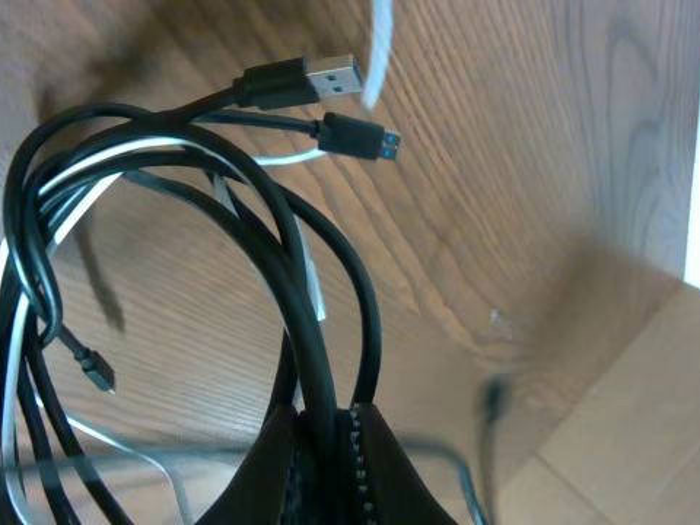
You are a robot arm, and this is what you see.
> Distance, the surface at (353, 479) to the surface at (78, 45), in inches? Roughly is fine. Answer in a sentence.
The vector from the surface at (353, 479) to the surface at (78, 45) has a length of 6 inches.
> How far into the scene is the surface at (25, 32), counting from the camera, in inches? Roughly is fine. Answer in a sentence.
The distance between the camera and the surface at (25, 32) comes out to 6 inches.
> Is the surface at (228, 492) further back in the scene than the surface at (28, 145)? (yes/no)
no
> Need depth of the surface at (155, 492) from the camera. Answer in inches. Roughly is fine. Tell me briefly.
The surface at (155, 492) sits 12 inches from the camera.
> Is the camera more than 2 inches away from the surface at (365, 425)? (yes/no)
yes
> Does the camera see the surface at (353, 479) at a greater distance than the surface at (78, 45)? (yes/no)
no
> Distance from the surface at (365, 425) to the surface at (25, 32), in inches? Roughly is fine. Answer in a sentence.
The distance separating the surface at (25, 32) and the surface at (365, 425) is roughly 6 inches.
